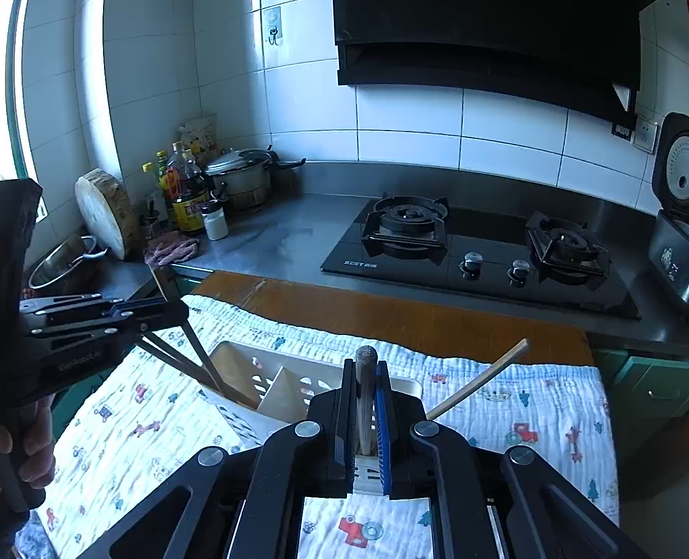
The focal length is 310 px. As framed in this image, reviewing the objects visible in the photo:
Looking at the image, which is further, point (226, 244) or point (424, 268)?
point (226, 244)

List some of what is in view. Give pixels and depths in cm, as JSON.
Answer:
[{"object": "white holder", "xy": [281, 386], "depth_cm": 27.8}]

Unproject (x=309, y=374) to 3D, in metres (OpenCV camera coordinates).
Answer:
(-0.033, 0.086, 0.274)

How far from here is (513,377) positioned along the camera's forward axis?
1.253ft

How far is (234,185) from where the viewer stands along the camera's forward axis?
36.62 inches

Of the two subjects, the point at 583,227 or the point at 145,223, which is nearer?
the point at 583,227

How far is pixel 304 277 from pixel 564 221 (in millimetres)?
739

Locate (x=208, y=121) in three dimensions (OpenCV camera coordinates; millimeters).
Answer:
(-540, -624, 1033)

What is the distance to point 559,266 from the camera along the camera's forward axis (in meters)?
0.62

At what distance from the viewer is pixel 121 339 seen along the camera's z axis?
134 mm

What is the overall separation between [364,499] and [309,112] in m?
1.06

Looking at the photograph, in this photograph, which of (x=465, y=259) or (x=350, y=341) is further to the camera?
(x=465, y=259)

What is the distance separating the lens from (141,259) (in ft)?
2.61

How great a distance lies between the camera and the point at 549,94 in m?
0.60

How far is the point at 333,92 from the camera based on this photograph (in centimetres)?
87.8

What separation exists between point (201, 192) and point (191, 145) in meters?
0.32

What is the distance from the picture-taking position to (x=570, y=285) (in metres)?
0.57

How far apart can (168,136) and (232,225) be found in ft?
1.55
